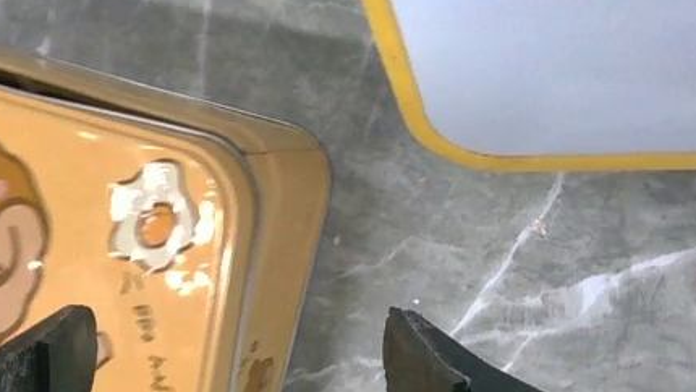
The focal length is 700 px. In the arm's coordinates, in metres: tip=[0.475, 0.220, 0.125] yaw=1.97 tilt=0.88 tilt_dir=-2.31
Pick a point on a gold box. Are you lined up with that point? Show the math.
Gold box: pixel (33, 187)
Where the gripper would land if it went straight down: (390, 264)
Gap right in the picture ~ -0.096 m
Gap up in the picture ~ 0.027 m
Picture right, in the arm's axes = (cos(yaw), sin(yaw)) = (cos(1.97), sin(1.97)) = (-0.389, 0.921)
Picture up, in the arm's axes = (-sin(yaw), cos(yaw)) = (-0.921, -0.389)
Move = gap right * picture right + gap up * picture up = -0.096 * (-0.389, 0.921) + 0.027 * (-0.921, -0.389) = (0.012, -0.099) m
Target = tip + move = (0.475, 0.220) + (0.012, -0.099) = (0.487, 0.121) m
Distance to move = sqrt(0.012**2 + (-0.099)**2) = 0.100 m
Lined up (within 0.02 m)? 0.100 >= 0.02, so no
